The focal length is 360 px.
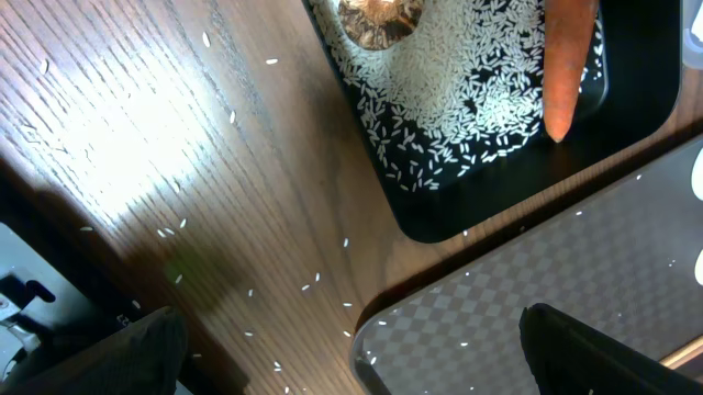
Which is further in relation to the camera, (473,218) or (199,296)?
(199,296)

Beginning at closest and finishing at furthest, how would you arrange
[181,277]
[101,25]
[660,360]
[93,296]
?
[101,25] → [93,296] → [181,277] → [660,360]

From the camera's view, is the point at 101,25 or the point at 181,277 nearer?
the point at 101,25

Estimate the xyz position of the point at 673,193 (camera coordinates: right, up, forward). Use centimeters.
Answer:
(26.2, 0.4, 28.9)

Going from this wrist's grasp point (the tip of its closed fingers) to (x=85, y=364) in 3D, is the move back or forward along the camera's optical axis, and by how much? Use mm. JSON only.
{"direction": "back", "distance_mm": 32}

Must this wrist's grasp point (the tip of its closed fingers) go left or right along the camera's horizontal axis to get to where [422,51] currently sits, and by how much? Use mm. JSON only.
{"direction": "right", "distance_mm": 39}

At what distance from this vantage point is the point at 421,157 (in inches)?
8.93

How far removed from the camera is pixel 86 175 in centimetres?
19.3

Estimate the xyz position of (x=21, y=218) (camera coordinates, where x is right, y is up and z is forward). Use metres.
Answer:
(-0.174, -0.011, 0.184)

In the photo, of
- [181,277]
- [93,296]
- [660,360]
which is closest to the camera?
[93,296]

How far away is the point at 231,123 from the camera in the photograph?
199 millimetres

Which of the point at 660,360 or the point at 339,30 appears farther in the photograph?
the point at 660,360

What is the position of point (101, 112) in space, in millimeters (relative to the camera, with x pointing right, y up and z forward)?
(-131, 45, 183)

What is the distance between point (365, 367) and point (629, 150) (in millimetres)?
264

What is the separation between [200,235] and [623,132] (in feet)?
0.896

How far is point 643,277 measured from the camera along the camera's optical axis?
321 mm

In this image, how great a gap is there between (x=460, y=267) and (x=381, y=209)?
8.3 cm

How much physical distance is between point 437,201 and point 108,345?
0.637 ft

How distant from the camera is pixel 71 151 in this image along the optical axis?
0.187m

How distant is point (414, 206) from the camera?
233mm

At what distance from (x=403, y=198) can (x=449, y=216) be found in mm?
32

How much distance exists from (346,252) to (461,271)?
0.091 metres

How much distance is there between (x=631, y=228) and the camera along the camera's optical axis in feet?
0.963

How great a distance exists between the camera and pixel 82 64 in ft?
0.569

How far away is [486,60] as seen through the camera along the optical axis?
0.695ft

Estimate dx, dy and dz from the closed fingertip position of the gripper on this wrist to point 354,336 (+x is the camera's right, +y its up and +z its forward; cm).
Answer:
(0.1, -7.4, 18.3)

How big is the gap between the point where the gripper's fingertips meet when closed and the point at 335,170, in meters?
0.138
